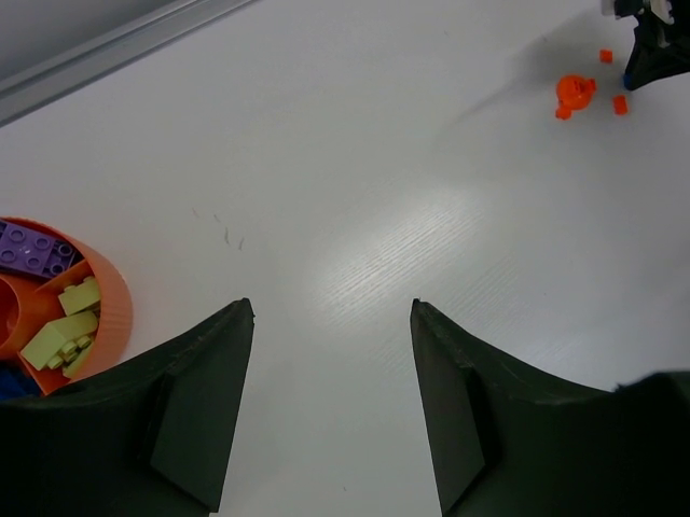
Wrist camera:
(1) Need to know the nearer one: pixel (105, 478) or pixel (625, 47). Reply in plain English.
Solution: The closer one is pixel (105, 478).
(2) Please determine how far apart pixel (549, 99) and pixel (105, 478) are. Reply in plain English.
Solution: They're about 59.1cm apart.
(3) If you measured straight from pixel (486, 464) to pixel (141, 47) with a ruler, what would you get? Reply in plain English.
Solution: Estimated: 54.0cm.
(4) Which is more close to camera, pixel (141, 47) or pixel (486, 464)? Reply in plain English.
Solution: Pretty sure it's pixel (486, 464).
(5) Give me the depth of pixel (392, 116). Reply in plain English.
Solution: Pixel (392, 116) sits about 48.8cm away.
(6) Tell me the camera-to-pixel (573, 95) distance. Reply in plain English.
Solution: Roughly 51.9cm from the viewpoint.
